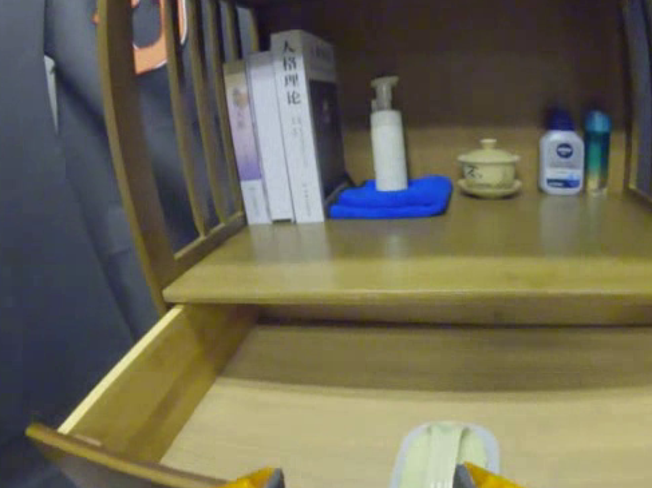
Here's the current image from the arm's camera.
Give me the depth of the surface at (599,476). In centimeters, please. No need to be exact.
22 centimeters.

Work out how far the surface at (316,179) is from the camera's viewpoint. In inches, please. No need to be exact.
20 inches.

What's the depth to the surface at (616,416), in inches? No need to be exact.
11 inches.

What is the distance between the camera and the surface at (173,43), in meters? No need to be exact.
0.39 meters.

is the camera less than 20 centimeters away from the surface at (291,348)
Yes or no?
No.

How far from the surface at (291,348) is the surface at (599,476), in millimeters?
325 millimeters.

